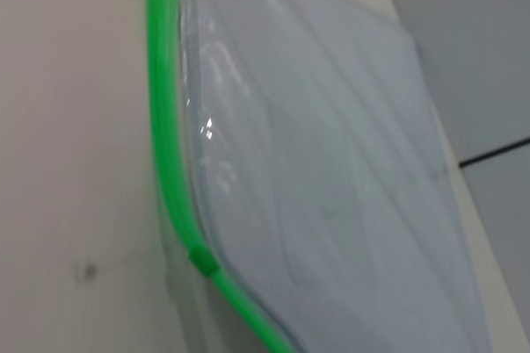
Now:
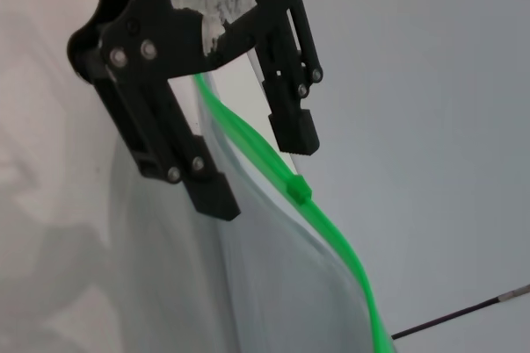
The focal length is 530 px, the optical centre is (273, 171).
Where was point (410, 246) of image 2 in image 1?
[517, 48]
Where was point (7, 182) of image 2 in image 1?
out of view
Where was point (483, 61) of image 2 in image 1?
out of view
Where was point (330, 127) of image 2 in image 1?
out of view
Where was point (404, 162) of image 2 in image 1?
out of view
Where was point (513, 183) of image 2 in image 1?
out of view
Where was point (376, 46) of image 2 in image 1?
out of view
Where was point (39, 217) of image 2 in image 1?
out of view
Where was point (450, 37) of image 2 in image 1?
out of view
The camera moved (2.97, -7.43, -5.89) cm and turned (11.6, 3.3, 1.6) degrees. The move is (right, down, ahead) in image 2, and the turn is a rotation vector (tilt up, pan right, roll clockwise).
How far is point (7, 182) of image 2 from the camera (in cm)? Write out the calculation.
Same point in image 1: out of view, so can't triangulate
Estimated depth ≈ 29.7 cm
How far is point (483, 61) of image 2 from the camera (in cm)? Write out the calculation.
Same point in image 1: out of view, so can't triangulate
Estimated depth ≈ 41.2 cm
